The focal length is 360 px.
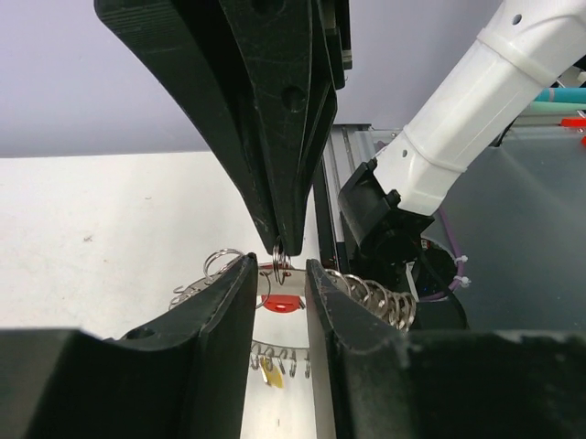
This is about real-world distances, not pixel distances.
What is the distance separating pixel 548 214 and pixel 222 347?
0.584 meters

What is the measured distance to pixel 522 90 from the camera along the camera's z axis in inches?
10.13

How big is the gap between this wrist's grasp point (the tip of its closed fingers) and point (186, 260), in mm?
345

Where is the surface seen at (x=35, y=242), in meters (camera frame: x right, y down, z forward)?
(-0.349, 0.026, 0.486)

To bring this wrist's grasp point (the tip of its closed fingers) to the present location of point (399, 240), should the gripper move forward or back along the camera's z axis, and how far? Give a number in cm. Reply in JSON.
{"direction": "forward", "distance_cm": 19.1}

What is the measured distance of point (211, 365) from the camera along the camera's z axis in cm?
7.4

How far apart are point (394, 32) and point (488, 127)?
0.322 meters

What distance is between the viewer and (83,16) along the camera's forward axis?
49.4 centimetres

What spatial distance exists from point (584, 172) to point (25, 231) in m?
0.855

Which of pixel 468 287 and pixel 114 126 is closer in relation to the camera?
pixel 468 287

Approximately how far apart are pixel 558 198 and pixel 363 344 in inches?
24.19

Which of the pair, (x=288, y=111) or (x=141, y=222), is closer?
(x=288, y=111)

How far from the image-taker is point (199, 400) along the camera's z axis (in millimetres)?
65

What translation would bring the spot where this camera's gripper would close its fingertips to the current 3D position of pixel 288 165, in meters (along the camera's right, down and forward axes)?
(0.004, -0.039, -0.015)

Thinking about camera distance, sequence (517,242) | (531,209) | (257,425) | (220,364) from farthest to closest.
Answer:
(531,209) > (517,242) > (257,425) > (220,364)

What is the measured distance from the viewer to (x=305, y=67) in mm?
106

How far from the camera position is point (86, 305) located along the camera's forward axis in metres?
0.425

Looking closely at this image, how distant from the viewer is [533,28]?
233mm

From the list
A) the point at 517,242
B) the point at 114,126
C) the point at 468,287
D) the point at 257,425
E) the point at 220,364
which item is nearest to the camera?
the point at 220,364

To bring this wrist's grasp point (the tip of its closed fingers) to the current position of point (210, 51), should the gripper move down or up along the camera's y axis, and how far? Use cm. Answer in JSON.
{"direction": "up", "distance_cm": 6.8}

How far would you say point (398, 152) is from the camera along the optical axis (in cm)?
32.2

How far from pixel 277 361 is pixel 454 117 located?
288 millimetres

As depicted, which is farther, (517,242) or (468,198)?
(468,198)

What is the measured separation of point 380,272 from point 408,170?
0.143 metres

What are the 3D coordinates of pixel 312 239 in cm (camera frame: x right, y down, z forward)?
(2.9, 2.1, 49.0)

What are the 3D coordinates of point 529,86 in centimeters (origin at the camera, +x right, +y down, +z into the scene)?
(17.2, -9.9, 25.6)

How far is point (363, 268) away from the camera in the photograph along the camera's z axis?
1.390 ft
